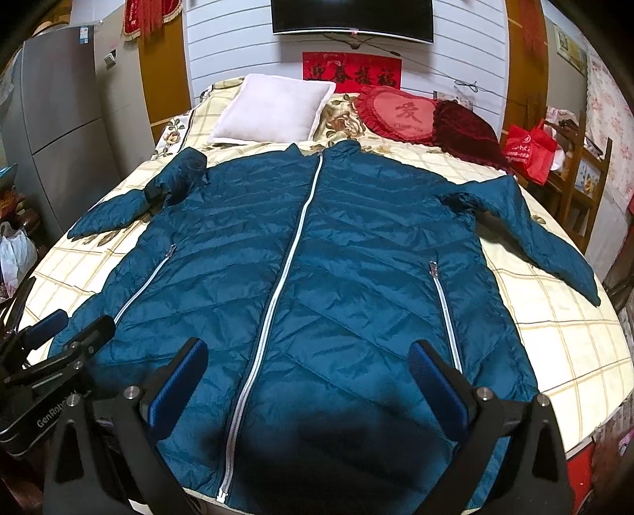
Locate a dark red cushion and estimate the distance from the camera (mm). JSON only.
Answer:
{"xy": [464, 130], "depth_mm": 858}

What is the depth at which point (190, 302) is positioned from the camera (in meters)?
0.23

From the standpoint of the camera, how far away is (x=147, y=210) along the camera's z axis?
16.65 inches

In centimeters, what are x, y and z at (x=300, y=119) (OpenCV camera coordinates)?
(-2.1, -55.9, 77.1)

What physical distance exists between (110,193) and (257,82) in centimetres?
72.1

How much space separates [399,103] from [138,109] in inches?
61.41

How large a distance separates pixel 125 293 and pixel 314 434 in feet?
0.90

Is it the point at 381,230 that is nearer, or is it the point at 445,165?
the point at 381,230

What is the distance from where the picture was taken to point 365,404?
0.16 meters

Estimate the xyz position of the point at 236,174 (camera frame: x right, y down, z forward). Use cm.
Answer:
(-15.4, -21.4, 49.3)

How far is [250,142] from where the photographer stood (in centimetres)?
79.0

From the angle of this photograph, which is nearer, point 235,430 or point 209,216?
point 235,430

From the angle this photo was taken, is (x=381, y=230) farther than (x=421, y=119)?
No

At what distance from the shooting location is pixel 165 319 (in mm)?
217

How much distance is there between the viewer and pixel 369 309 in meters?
0.22

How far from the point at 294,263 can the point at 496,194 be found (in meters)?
0.35

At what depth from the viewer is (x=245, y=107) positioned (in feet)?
2.50

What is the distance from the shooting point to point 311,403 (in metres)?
0.16
